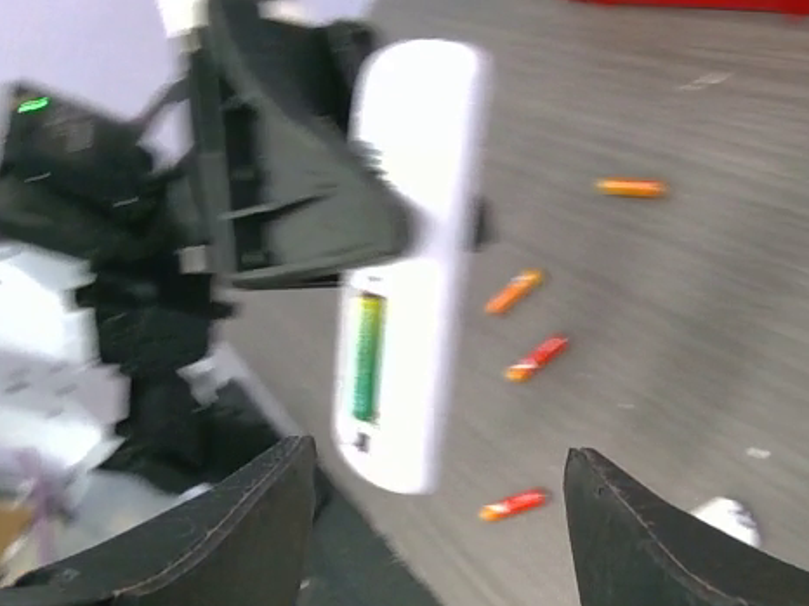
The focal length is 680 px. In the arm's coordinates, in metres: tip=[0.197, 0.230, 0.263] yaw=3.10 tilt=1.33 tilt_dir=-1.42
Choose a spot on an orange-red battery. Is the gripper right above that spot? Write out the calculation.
Orange-red battery: pixel (539, 358)
Where the gripper would land: (759, 563)
Gap right in the picture ≈ -0.112 m
Gap up in the picture ≈ 0.133 m
Picture right, in the arm's axes = (cos(yaw), sin(yaw)) = (cos(3.10), sin(3.10)) = (-0.999, 0.042)
Picture up, in the arm's axes = (-sin(yaw), cos(yaw)) = (-0.042, -0.999)
Move = gap right × picture right + gap up × picture up = -0.112 × (-0.999, 0.042) + 0.133 × (-0.042, -0.999) = (0.106, -0.138) m
Target = tip + move = (0.197, 0.230) + (0.106, -0.138) = (0.303, 0.092) m
Distance to move = √(0.106² + (-0.138)²) = 0.174 m
Lined up (within 0.02 m)? 0.174 ≥ 0.02, so no
